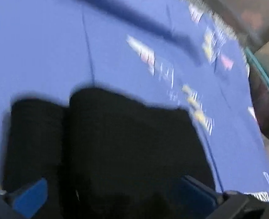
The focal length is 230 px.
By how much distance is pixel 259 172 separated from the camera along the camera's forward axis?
21.81 inches

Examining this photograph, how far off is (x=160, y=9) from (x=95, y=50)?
31.6 centimetres

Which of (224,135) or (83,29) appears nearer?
(83,29)

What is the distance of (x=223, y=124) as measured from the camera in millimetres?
554

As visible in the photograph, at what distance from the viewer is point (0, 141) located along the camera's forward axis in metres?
0.18

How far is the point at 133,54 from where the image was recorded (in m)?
0.46

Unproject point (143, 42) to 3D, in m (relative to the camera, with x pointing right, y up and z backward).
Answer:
(0.023, 0.162, -0.532)

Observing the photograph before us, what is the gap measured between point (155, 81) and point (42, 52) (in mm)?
230

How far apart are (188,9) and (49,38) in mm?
540

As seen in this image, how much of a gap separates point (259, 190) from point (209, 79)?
0.37 meters

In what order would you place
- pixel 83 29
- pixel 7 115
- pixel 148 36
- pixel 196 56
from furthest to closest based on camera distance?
pixel 196 56 > pixel 148 36 > pixel 83 29 > pixel 7 115

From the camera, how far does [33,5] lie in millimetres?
352

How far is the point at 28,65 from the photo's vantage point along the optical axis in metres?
0.27

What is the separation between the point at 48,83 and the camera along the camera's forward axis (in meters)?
0.27

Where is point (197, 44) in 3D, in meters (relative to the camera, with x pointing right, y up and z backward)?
(0.201, 0.206, -0.689)

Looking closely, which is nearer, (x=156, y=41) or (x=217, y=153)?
(x=217, y=153)

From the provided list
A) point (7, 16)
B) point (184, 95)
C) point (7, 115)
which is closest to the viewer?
point (7, 115)

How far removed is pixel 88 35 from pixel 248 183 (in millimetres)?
468

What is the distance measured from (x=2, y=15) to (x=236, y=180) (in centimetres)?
53.2

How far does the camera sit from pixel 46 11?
14.41 inches

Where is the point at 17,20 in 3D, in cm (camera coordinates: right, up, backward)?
(-17.7, 14.1, -30.1)

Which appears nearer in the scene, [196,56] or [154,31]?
[154,31]

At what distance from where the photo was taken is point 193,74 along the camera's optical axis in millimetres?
623
